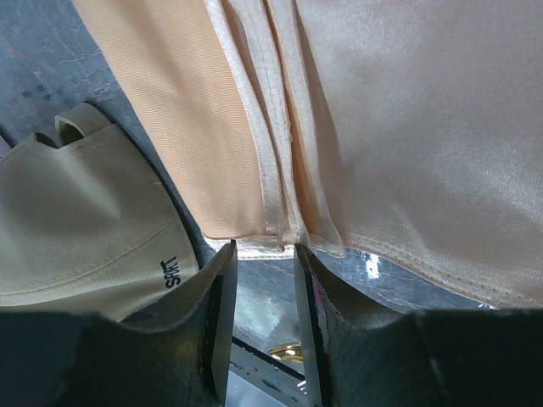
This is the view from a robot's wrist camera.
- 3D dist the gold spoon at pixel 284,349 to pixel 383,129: 19.2 centimeters
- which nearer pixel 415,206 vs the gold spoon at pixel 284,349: pixel 415,206
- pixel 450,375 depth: 3.1 centimeters
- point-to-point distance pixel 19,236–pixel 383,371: 20.4 centimeters
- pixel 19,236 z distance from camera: 18.1 centimeters
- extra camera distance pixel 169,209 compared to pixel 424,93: 12.5 centimeters
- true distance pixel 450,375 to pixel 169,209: 19.6 centimeters
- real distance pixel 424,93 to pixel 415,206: 3.7 centimeters
